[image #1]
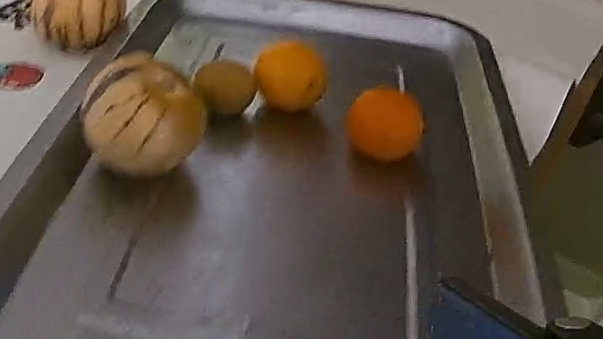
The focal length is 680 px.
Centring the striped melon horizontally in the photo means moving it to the right.
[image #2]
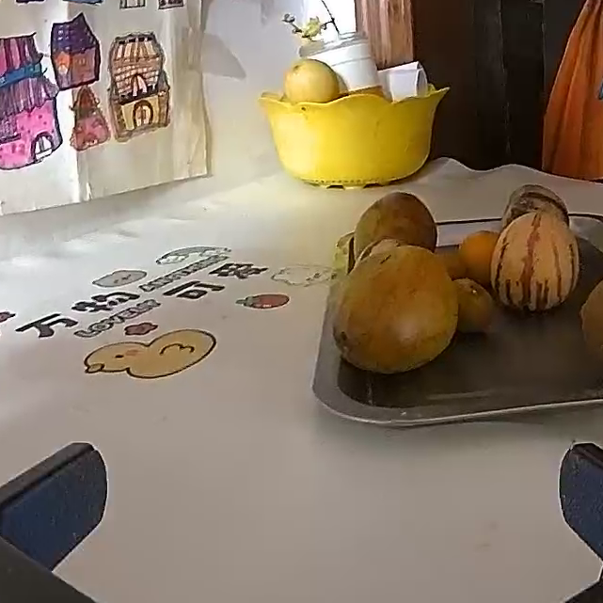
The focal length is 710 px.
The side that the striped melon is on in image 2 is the right.
